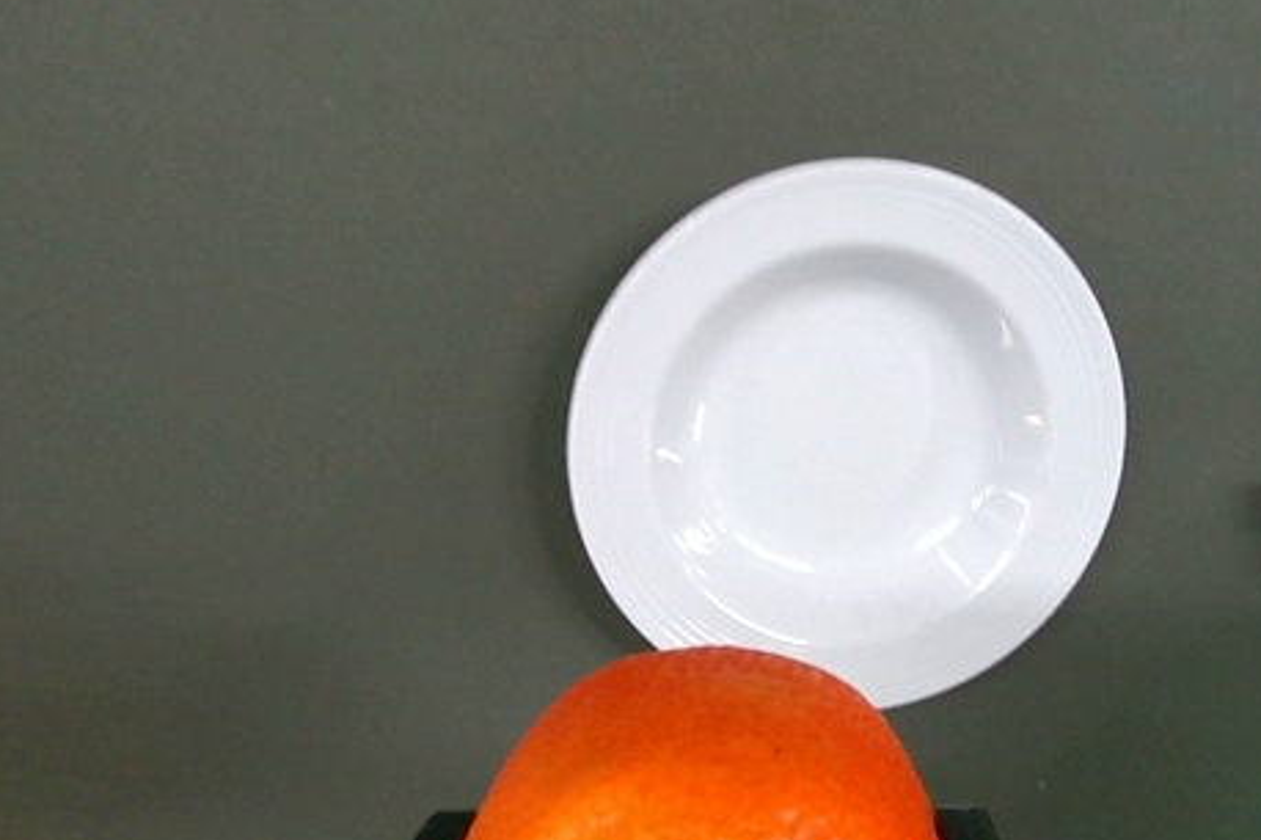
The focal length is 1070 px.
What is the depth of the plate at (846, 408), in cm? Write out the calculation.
Actual span ~ 21.9 cm
Opposite edges: (585, 350), (1114, 492)
Apparent span = sqrt((1114 - 585)**2 + (492 - 350)**2) = 548 px
Distance = focal length * actual span / apparent span = 1070 * 21.9 / 548 = 42.8 cm
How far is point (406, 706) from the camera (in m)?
0.45
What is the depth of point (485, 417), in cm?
42.4
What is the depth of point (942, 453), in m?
0.45
